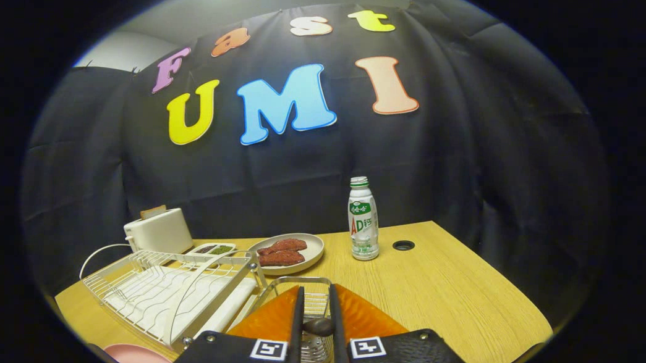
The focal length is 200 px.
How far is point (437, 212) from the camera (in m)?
0.604
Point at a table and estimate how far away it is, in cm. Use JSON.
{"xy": [446, 294], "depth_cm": 24.1}
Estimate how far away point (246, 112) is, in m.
0.613
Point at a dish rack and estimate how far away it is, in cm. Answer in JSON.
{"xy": [169, 290], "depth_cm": 31.3}
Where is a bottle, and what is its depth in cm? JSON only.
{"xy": [363, 220], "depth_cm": 38.8}
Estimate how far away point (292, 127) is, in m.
0.605
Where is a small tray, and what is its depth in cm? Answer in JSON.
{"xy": [213, 249], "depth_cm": 55.3}
